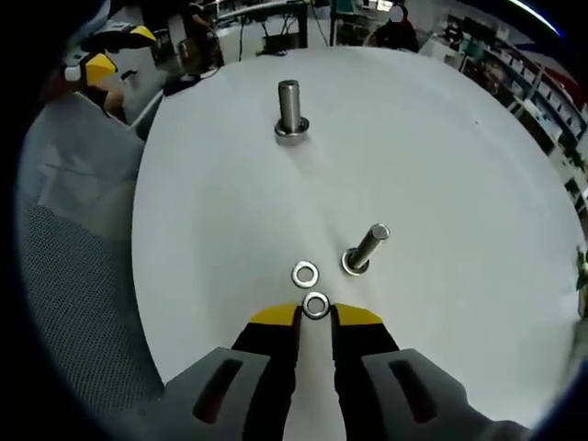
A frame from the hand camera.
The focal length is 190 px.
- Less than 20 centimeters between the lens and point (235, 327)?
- Yes
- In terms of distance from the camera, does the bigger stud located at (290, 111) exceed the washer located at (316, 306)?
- Yes
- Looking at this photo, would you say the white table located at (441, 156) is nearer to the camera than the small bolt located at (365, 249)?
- No
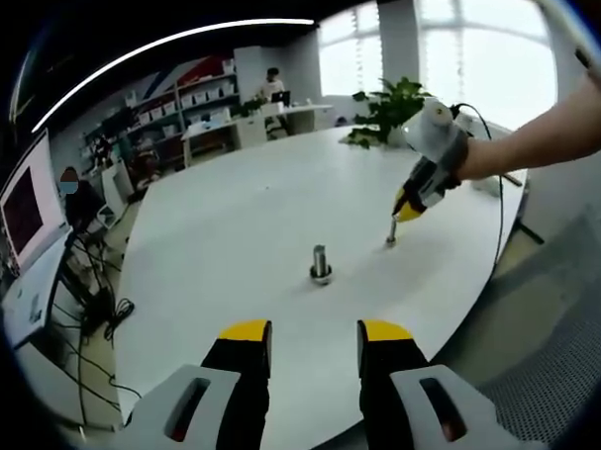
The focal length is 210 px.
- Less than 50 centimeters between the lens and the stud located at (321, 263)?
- Yes
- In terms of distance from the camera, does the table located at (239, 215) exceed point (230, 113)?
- No
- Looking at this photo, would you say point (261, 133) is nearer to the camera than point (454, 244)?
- No
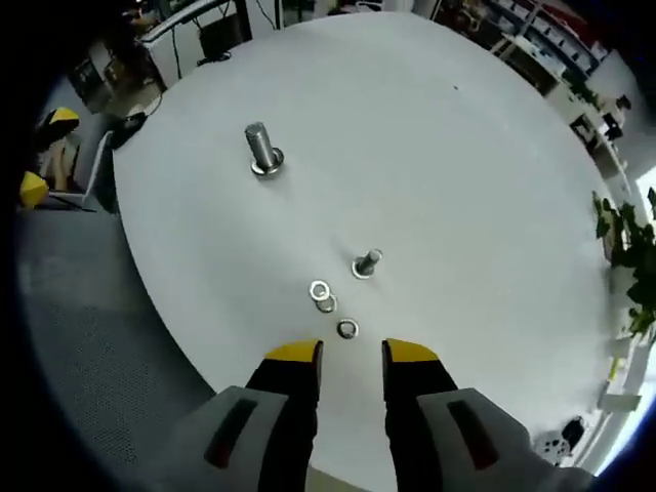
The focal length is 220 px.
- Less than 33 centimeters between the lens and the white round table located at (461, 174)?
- Yes
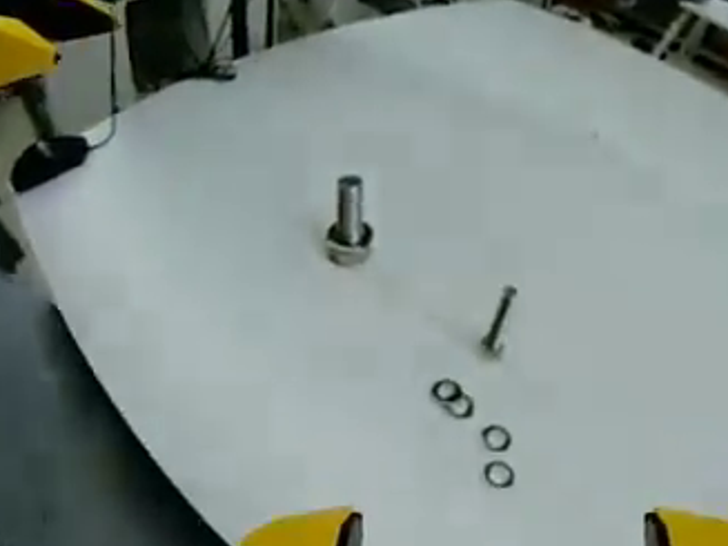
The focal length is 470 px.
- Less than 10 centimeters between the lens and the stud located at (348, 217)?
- No
